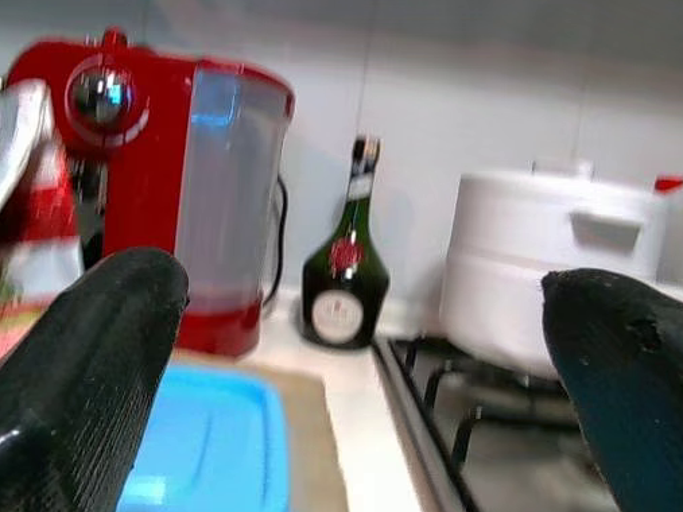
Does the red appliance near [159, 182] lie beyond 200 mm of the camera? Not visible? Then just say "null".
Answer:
yes
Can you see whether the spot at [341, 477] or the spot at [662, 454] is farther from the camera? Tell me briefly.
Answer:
That's the spot at [341, 477].
